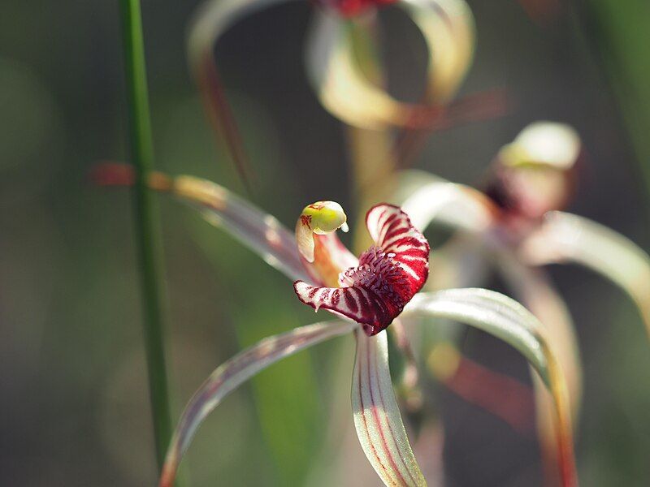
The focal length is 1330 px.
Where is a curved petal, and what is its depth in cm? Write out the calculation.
Pixel: (244, 223)
Edges: (179, 176), (317, 280)
Apparent size = sqrt((317 - 179)^2 + (280 - 176)^2) = 173 px
Real size ≈ 1.5 cm
Depth = focal length * real size / apparent size = 1330 * 1.5 / 173 = 11.5 cm
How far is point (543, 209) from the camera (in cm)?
14.8
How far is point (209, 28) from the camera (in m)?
0.14
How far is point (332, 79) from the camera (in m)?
0.14
